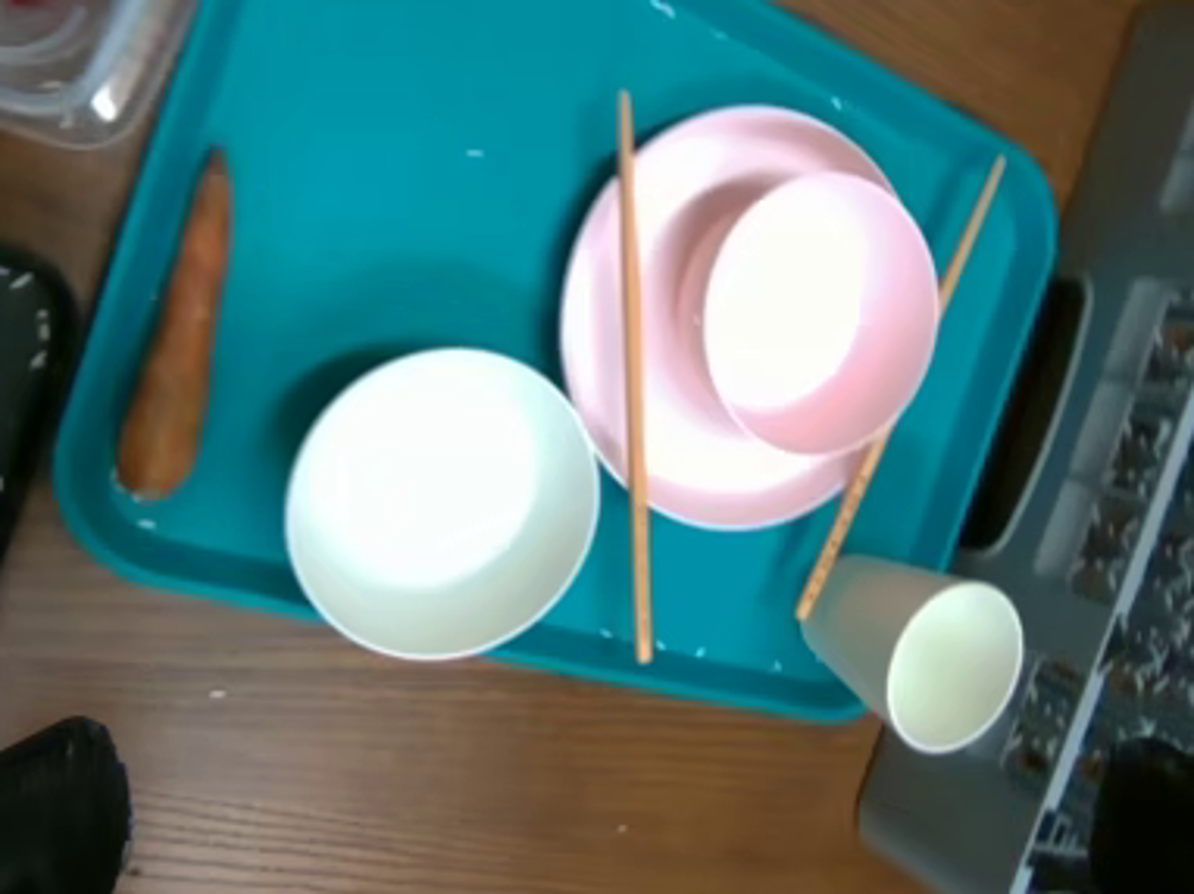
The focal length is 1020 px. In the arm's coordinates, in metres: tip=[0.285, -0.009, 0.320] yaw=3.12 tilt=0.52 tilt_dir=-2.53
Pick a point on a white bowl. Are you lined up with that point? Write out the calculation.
White bowl: at (445, 492)
Where the gripper would land: (257, 377)
Gap right in the picture ≈ 0.067 m
Gap up in the picture ≈ -0.047 m
Picture right, in the arm's axes = (cos(yaw), sin(yaw)) = (cos(3.12), sin(3.12)) = (-1.000, 0.022)
Picture up, in the arm's axes = (-sin(yaw), cos(yaw)) = (-0.022, -1.000)
Move = gap right × picture right + gap up × picture up = 0.067 × (-1.000, 0.022) + (-0.047) × (-0.022, -1.000) = (-0.066, 0.048) m
Target = tip + move = (0.285, -0.009) + (-0.066, 0.048) = (0.219, 0.039) m
Distance to move = √((-0.066)² + 0.048²) = 0.082 m
Lined up (within 0.02 m)? 0.082 ≥ 0.02, so no
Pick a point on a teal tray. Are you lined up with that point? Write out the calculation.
Teal tray: at (439, 10)
Where the gripper would land: (257, 377)
Gap right in the picture ≈ 0.072 m
Gap up in the picture ≈ 0.141 m
Picture right, in the arm's axes = (cos(yaw), sin(yaw)) = (cos(3.12), sin(3.12)) = (-1.000, 0.022)
Picture up, in the arm's axes = (-sin(yaw), cos(yaw)) = (-0.022, -1.000)
Move = gap right × picture right + gap up × picture up = 0.072 × (-1.000, 0.022) + 0.141 × (-0.022, -1.000) = (-0.075, -0.139) m
Target = tip + move = (0.285, -0.009) + (-0.075, -0.139) = (0.210, -0.148) m
Distance to move = √((-0.075)² + (-0.139)²) = 0.158 m
Lined up (within 0.02 m)? 0.158 ≥ 0.02, so no
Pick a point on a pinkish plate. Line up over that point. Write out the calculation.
Pinkish plate: at (729, 486)
Where the gripper would land: (257, 377)
Gap right in the picture ≈ 0.205 m
Gap up in the picture ≈ -0.058 m
Picture right, in the arm's axes = (cos(yaw), sin(yaw)) = (cos(3.12), sin(3.12)) = (-1.000, 0.022)
Picture up, in the arm's axes = (-sin(yaw), cos(yaw)) = (-0.022, -1.000)
Move = gap right × picture right + gap up × picture up = 0.205 × (-1.000, 0.022) + (-0.058) × (-0.022, -1.000) = (-0.204, 0.063) m
Target = tip + move = (0.285, -0.009) + (-0.204, 0.063) = (0.081, 0.054) m
Distance to move = √((-0.204)² + 0.063²) = 0.214 m
Lined up before moving (within 0.02 m)? 0.214 ≥ 0.02, so no
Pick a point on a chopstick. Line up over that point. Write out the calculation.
Chopstick: at (820, 573)
Where the gripper would land: (257, 377)
Gap right in the picture ≈ 0.242 m
Gap up in the picture ≈ -0.099 m
Picture right, in the arm's axes = (cos(yaw), sin(yaw)) = (cos(3.12), sin(3.12)) = (-1.000, 0.022)
Picture up, in the arm's axes = (-sin(yaw), cos(yaw)) = (-0.022, -1.000)
Move = gap right × picture right + gap up × picture up = 0.242 × (-1.000, 0.022) + (-0.099) × (-0.022, -1.000) = (-0.240, 0.104) m
Target = tip + move = (0.285, -0.009) + (-0.240, 0.104) = (0.045, 0.095) m
Distance to move = √((-0.240)² + 0.104²) = 0.262 m
Lined up before moving (within 0.02 m)? 0.262 ≥ 0.02, so no
